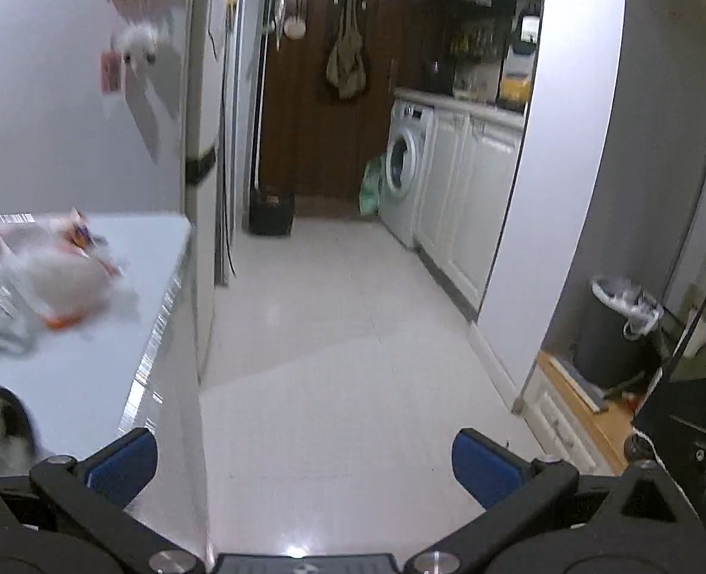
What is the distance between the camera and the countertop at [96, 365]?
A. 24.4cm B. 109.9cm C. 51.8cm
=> A
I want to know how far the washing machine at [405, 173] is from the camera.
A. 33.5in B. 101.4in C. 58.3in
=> B
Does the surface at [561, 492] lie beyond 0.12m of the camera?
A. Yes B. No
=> B
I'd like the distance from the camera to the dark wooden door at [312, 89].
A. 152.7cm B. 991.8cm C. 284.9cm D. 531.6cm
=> C
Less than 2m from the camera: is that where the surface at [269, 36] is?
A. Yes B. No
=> B
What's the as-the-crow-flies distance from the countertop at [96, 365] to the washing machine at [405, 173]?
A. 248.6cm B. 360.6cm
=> A
